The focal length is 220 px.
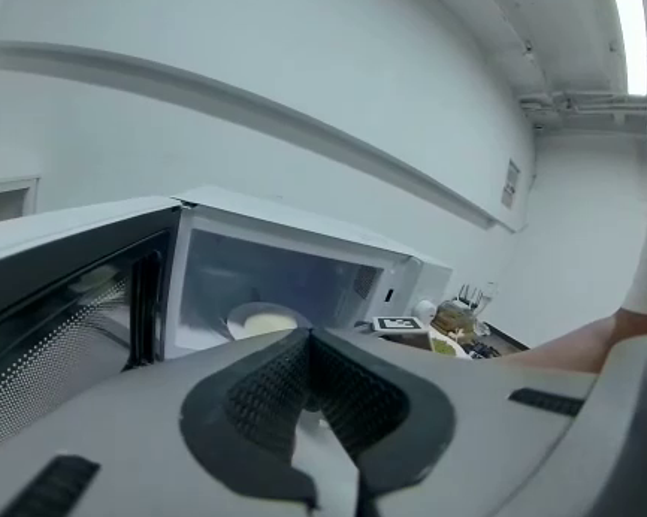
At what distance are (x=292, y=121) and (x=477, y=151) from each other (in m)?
1.766

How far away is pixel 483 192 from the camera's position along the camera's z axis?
6.512 feet

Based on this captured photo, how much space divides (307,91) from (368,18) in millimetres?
741

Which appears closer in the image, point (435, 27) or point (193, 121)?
point (193, 121)

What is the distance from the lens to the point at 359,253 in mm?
323

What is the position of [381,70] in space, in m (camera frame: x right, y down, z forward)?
(0.405, -1.191, 1.134)

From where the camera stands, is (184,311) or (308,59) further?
(308,59)

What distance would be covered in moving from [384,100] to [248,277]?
4.555 feet

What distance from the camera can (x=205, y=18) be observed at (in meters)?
0.652

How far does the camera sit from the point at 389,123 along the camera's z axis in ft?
4.238

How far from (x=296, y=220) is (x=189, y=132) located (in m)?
1.119

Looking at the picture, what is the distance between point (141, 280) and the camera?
0.590 feet

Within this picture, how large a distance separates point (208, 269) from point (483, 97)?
2636 millimetres

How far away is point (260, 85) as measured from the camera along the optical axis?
0.917 metres

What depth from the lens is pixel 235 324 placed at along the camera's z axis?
1.136ft

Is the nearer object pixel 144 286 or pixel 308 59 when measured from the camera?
pixel 144 286

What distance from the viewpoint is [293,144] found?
1.237 metres

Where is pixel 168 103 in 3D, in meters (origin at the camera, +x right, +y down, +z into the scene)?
(-0.832, -0.803, 0.862)

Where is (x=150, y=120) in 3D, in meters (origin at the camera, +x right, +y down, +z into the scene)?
(-0.927, -0.709, 0.857)

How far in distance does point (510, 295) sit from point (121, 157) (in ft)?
14.424

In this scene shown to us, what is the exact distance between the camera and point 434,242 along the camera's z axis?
2.062 meters

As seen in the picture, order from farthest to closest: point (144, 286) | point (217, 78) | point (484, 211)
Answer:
point (484, 211)
point (217, 78)
point (144, 286)

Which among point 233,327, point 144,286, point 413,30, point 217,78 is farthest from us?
point 413,30
